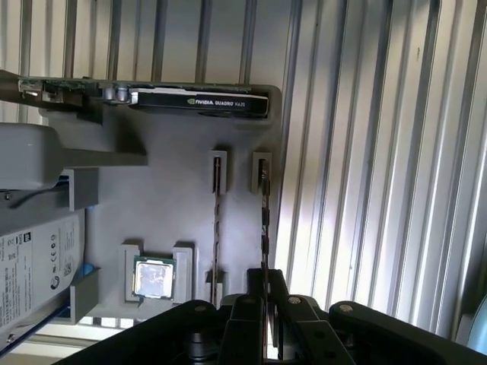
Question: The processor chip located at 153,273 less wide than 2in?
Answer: yes

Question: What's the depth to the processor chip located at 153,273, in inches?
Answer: about 10.3in

